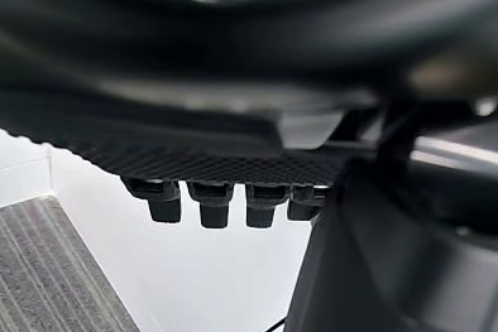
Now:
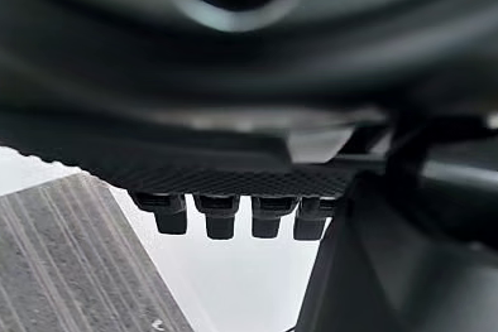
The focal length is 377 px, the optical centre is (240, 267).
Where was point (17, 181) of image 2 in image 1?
out of view
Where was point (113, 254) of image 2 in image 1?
[71, 279]
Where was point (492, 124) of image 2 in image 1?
moved
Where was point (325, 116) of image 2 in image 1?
moved
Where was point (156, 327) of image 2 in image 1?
out of view
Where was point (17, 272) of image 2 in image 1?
out of view
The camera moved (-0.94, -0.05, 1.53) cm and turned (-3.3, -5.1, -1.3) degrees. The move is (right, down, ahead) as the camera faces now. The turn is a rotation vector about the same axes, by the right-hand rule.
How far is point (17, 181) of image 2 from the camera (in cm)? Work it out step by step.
Match in image 1: out of view, so can't triangulate
Estimated depth ≈ 60.0 cm
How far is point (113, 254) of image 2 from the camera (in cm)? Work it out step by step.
Match in image 1: (71, 279)
Lens distortion: small
Without the rotation = (71, 279) rotated by (3.3, 5.1, 1.3) degrees = (110, 254)
Shift in x = 110 - 113 = -3 px, too small to triangulate
Estimated depth ≈ 62.4 cm
